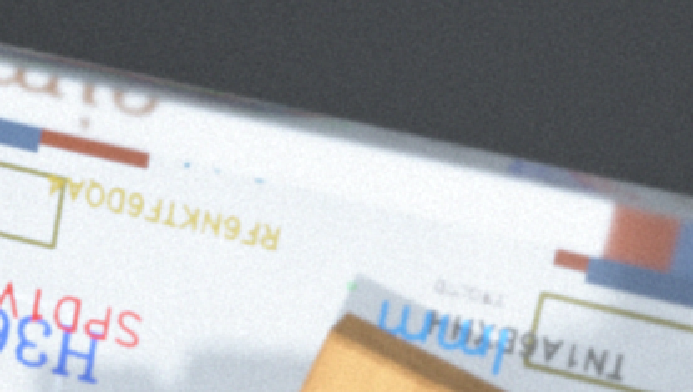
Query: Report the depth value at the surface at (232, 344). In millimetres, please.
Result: 151 mm.
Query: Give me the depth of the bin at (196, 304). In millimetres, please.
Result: About 152 mm from the camera.
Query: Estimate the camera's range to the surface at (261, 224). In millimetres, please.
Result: About 149 mm from the camera.
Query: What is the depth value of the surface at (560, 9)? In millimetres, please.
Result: Looks like 141 mm.
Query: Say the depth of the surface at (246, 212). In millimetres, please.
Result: Depth: 149 mm.
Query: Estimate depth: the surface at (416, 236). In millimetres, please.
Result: Around 144 mm.
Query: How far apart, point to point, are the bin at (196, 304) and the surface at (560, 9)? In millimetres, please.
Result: It comes to 74 mm.
